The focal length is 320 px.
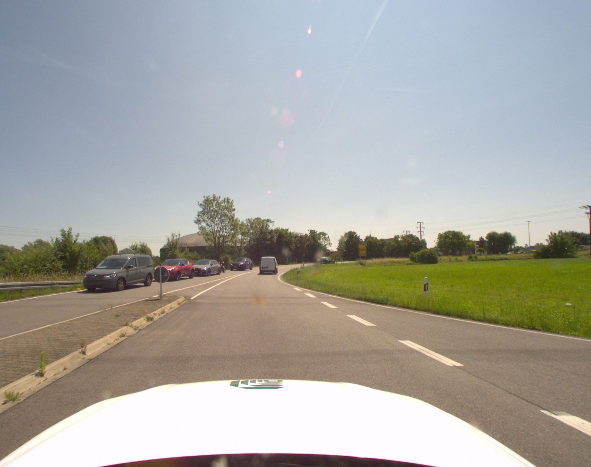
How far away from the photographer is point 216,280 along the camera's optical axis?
2261cm

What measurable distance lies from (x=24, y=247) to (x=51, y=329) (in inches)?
964

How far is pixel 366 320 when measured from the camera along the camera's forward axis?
8.31m

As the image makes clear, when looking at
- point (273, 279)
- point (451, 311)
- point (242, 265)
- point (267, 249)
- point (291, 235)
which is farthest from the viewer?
point (291, 235)

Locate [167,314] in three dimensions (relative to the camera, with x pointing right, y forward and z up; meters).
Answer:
(-3.56, 8.42, -2.20)

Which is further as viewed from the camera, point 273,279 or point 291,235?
point 291,235

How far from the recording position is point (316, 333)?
21.5 ft

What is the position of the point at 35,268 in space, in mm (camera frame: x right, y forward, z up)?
(-19643, 21834, -2518)

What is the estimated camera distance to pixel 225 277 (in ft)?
85.2

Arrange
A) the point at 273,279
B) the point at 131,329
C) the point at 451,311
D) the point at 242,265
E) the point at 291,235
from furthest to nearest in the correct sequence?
the point at 291,235 → the point at 242,265 → the point at 273,279 → the point at 451,311 → the point at 131,329

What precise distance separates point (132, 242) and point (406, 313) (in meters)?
34.9

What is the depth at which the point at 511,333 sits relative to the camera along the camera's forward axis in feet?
23.9

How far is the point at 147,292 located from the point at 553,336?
13875 millimetres

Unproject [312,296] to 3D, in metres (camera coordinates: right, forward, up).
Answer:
(0.63, 13.80, -2.65)

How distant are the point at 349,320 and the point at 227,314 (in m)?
3.25

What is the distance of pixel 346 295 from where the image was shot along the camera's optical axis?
14.2m

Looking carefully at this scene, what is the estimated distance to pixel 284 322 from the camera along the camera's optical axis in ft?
25.6

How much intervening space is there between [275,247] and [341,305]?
5362 centimetres

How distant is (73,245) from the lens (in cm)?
2602

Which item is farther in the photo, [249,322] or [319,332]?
[249,322]

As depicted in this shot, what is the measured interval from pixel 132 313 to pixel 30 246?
23535 mm

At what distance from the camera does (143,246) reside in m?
36.7

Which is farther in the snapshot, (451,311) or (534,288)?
(534,288)
